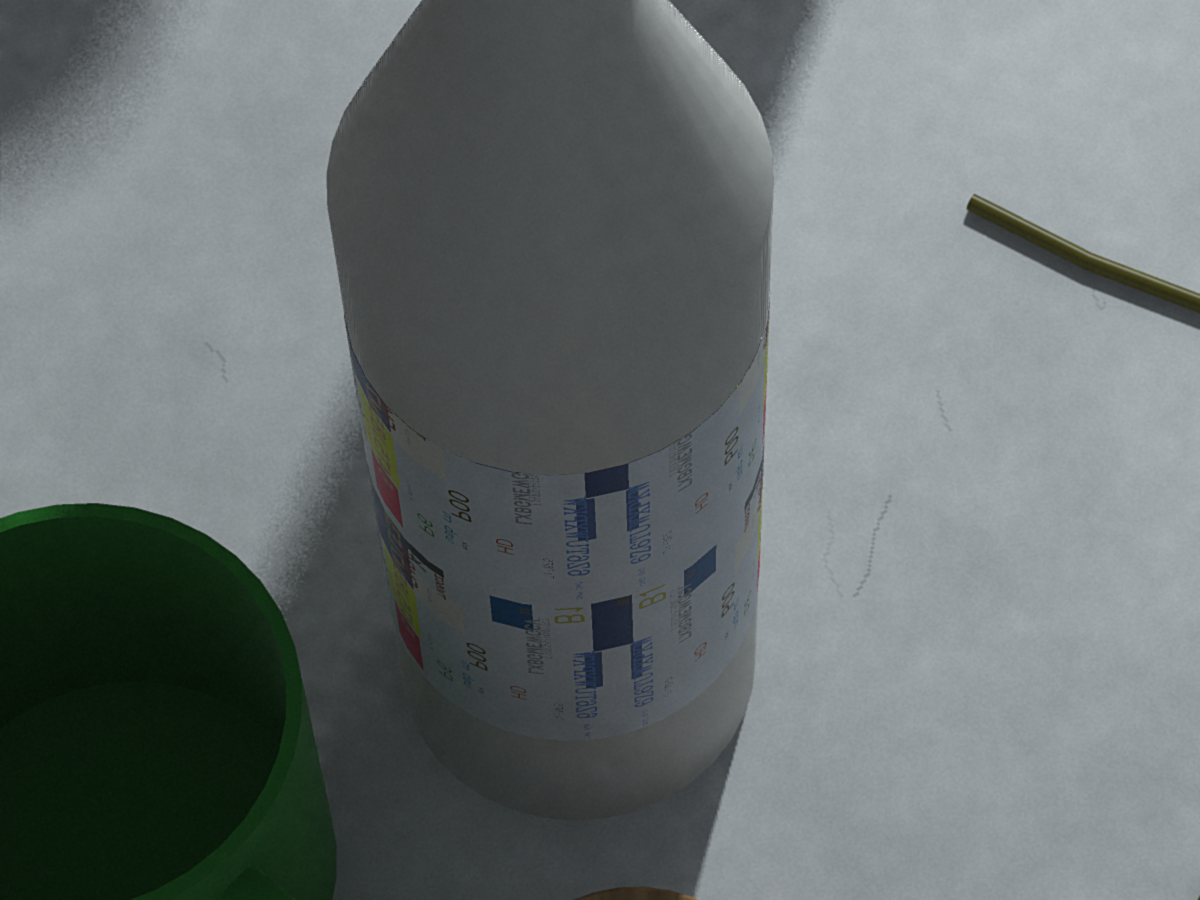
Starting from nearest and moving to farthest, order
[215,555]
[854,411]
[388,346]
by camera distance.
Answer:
[388,346], [215,555], [854,411]

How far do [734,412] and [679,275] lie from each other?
0.179 ft

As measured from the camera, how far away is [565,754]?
2.406 feet

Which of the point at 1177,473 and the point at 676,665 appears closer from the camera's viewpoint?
the point at 676,665

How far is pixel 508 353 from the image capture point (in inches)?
23.57

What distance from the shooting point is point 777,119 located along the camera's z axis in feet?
2.780

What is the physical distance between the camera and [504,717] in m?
0.723

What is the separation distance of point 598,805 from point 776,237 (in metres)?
0.149

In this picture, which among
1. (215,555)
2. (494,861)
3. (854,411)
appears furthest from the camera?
(854,411)

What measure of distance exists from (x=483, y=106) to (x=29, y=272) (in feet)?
0.928

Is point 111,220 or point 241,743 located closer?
point 241,743

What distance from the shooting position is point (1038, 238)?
82.6cm

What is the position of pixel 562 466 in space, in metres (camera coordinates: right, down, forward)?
(-0.006, 0.003, 0.629)

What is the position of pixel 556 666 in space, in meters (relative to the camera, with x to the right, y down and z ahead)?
(-0.008, 0.041, 0.698)

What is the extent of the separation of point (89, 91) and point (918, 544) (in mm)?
225

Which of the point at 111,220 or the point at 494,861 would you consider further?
the point at 111,220

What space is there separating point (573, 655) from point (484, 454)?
0.251ft

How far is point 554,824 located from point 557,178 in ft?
0.725

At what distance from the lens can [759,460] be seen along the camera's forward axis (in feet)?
2.249

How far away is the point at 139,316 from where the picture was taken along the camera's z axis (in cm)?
82.5

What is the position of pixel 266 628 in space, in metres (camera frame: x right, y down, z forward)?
(-0.065, 0.035, 0.706)

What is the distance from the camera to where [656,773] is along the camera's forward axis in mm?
751

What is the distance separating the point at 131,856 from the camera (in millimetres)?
756
